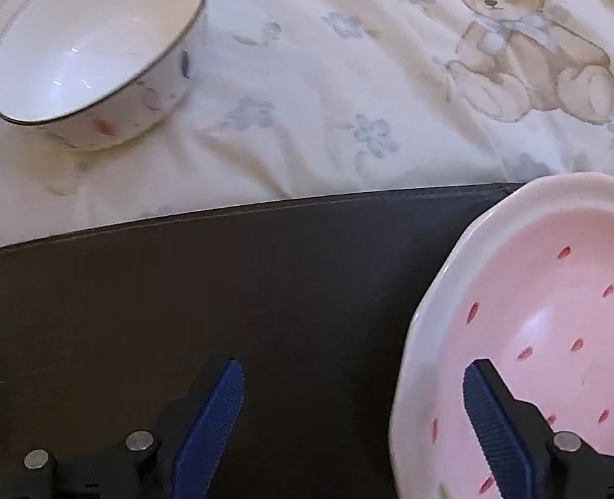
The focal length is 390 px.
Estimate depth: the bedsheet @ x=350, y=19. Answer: 0.182 m
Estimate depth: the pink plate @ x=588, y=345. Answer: 0.143 m
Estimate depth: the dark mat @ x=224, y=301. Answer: 0.152 m
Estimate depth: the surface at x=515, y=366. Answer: 0.141 m
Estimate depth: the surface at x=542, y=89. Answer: 0.173 m
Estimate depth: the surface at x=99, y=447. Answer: 0.137 m
